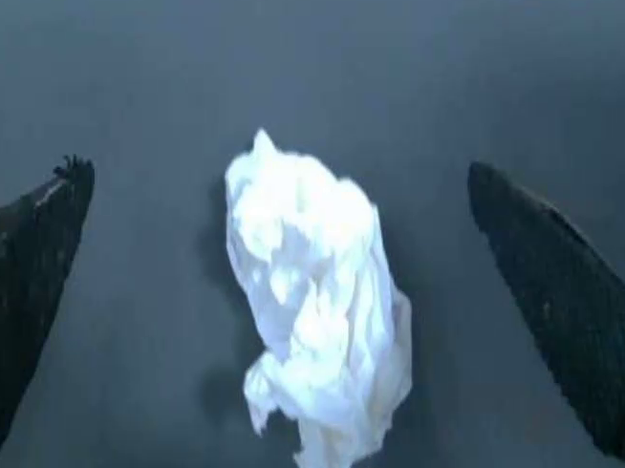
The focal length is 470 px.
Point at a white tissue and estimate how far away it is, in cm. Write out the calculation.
Location: (305, 242)
Edges: (251, 309), (399, 292)
Span in pixels = sqrt((399 - 251)^2 + (309 - 292)^2) = 149 px
True span ≈ 3.7 cm
Depth = focal length * true span / span in pixels = 470 * 3.7 / 149 = 11.7 cm
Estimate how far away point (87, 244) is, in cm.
14.3
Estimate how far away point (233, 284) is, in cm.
14.1
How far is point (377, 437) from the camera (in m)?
0.103
